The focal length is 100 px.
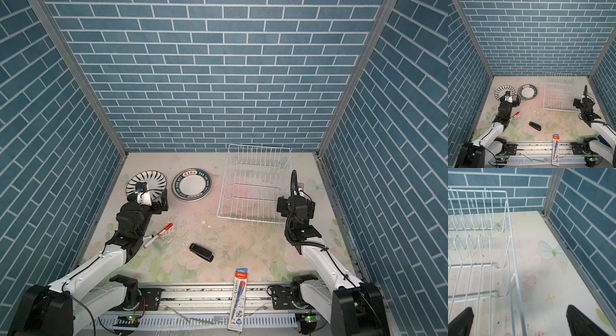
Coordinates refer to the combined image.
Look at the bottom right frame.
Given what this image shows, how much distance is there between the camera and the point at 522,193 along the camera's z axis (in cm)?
45.6

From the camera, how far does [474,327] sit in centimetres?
17.4

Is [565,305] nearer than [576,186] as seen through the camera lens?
Yes

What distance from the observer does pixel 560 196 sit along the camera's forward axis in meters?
0.462

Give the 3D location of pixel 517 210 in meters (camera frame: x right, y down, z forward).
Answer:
(-0.079, -0.202, 0.503)

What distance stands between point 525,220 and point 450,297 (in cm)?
37.7

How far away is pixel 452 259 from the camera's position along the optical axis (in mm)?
250

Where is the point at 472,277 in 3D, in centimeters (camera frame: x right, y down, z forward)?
(-15.9, 6.5, 23.1)

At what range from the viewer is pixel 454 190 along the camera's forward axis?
0.873ft

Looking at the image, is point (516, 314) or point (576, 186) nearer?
point (516, 314)

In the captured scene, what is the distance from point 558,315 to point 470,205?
0.505m

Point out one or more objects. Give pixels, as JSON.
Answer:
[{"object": "dish rack", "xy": [513, 249]}]

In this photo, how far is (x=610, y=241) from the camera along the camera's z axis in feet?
0.990

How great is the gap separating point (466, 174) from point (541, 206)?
361 millimetres

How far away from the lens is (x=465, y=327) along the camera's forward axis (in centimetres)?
7.1

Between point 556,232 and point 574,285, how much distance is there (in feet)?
0.947

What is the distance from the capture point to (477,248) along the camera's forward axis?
0.292 m

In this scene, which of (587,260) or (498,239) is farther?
(587,260)
